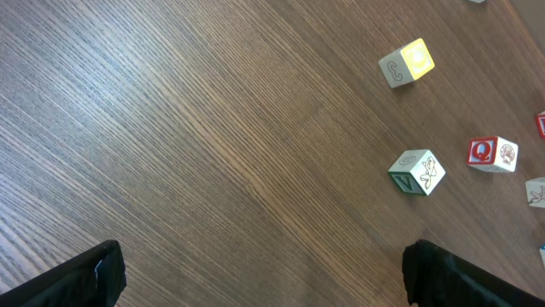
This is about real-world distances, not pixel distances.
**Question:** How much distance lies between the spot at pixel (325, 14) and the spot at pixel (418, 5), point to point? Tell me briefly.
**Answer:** Somewhere around 4.5 inches.

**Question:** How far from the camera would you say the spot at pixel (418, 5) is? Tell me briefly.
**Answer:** Looks like 12.2 inches.

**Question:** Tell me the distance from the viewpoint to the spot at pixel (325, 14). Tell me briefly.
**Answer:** Estimated at 10.7 inches.

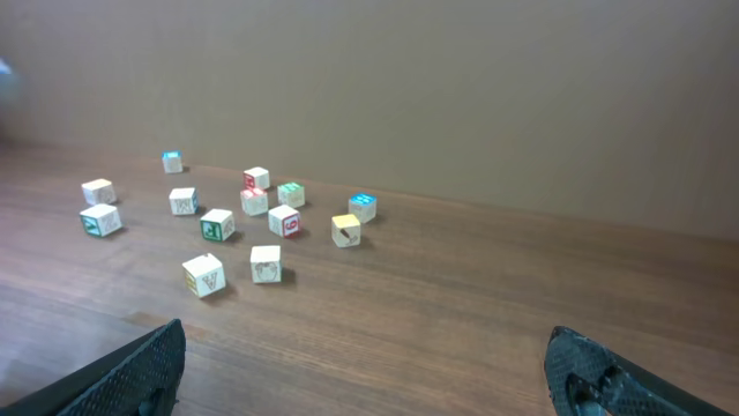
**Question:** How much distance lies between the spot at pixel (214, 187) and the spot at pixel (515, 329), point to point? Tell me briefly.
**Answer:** Somewhere around 20.2 inches.

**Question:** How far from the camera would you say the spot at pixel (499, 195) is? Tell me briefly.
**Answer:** Looks like 23.9 inches.

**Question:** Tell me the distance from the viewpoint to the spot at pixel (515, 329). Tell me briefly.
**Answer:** Estimated at 14.2 inches.

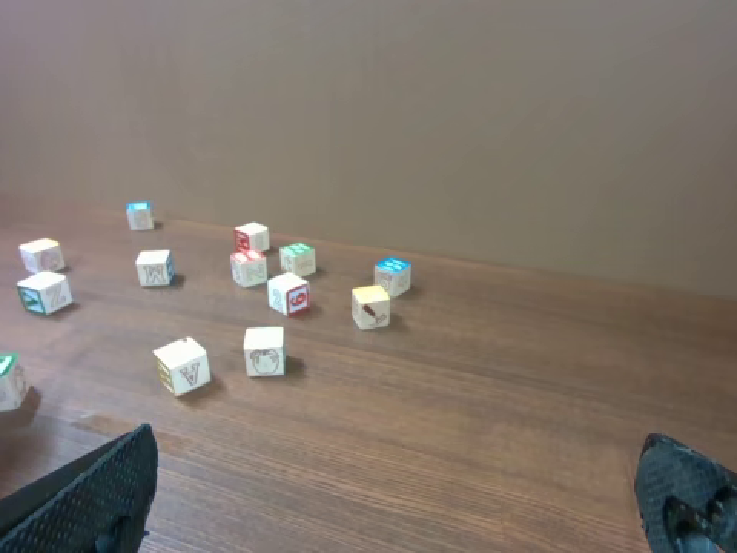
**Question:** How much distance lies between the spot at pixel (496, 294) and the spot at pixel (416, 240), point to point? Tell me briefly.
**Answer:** Somewhere around 5.6 inches.

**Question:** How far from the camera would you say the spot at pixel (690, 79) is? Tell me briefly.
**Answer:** Looks like 18.7 inches.

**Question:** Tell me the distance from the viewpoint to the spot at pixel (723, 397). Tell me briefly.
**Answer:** Estimated at 15.4 inches.

